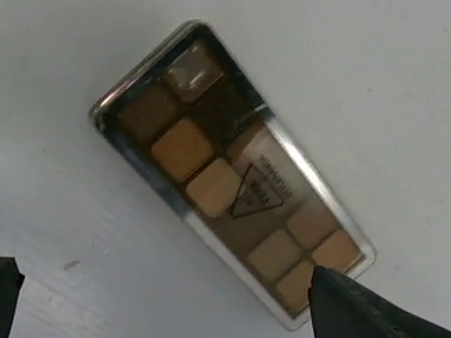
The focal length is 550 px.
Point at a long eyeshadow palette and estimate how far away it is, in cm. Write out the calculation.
Location: (188, 120)
Edges: (189, 223), (287, 135)
Size in pixels = sqrt((287 - 189)**2 + (223 - 135)**2) = 132 px
Physical size ~ 5.1 cm
Distance = focal length * physical size / size in pixels = 550 * 5.1 / 132 = 21.2 cm
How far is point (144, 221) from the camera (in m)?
0.215
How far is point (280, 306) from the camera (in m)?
0.240
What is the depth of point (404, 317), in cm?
10.2
